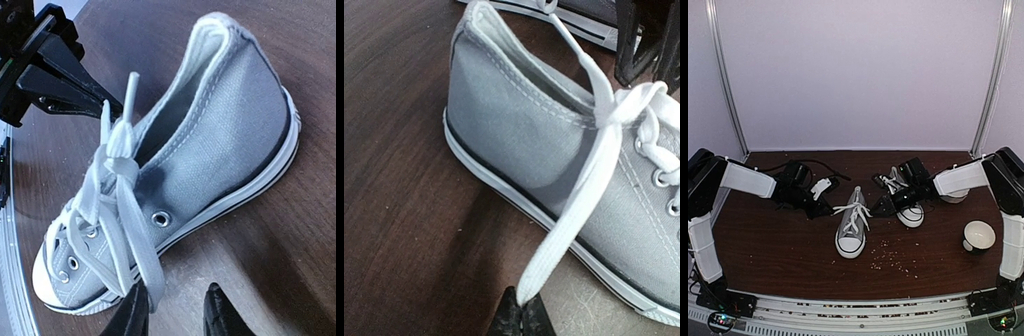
nearer the camera? the crossing at 607,112 or the spot at pixel 387,151
Answer: The crossing at 607,112
please estimate depth for the spot at pixel 627,255
Measure in centimeters.
Answer: 9.4 cm
So how far away from us is the spot at pixel 344,230 in this picture? Measure in centimeters.
Answer: 11.0 cm
Work out how far the spot at pixel 419,58 is from the crossing at 607,112. Measure in centimeters.
Answer: 15.2 cm
At what distance from the camera does the spot at pixel 521,246 appear? Measure in centimeters.
Answer: 12.4 cm
In this picture, how far from the camera is the spot at pixel 477,123? Measure in centimeters.
Answer: 10.0 cm
Give me the range from the camera to the spot at pixel 450,255. Measure in centimeters.
Answer: 11.6 cm
please estimate depth for the spot at pixel 419,58
Measure in centimeters.
Answer: 16.4 cm
